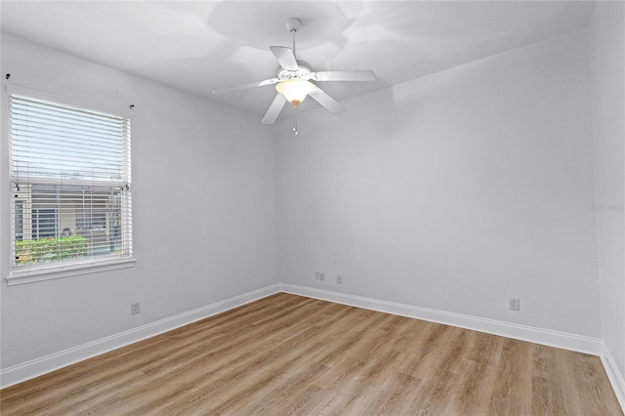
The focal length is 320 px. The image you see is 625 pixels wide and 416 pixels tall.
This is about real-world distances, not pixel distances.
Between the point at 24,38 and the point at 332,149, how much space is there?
3068 mm

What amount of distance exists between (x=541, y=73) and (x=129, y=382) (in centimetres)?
415

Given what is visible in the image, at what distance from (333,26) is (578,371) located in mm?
3124

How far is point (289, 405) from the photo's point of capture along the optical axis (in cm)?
200

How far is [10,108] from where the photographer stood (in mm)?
2391

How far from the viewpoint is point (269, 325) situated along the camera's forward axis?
3383 millimetres

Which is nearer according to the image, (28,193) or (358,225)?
(28,193)

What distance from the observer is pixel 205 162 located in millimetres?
3777

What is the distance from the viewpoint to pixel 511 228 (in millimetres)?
2932

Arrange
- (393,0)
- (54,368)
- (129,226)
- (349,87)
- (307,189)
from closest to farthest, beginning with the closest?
(393,0)
(54,368)
(129,226)
(349,87)
(307,189)

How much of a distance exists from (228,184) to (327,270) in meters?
1.73

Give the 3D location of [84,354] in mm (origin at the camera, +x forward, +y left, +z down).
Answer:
(2701, 1942, 1252)

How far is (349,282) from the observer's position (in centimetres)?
405

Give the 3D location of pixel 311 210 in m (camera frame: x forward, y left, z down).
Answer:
(4.40, 0.02, 0.03)

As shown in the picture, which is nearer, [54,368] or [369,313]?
[54,368]

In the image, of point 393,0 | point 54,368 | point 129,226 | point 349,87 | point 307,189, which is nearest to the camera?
point 393,0

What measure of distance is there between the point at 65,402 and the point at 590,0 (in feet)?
14.6

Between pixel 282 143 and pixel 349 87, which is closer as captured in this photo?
pixel 349 87

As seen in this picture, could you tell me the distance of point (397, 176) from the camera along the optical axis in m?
3.63

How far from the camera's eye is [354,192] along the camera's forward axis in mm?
3980

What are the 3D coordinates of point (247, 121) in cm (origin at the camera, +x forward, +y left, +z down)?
(432, 88, -118)

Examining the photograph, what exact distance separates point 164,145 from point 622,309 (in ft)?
12.9

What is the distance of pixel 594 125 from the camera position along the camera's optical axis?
2.50 meters
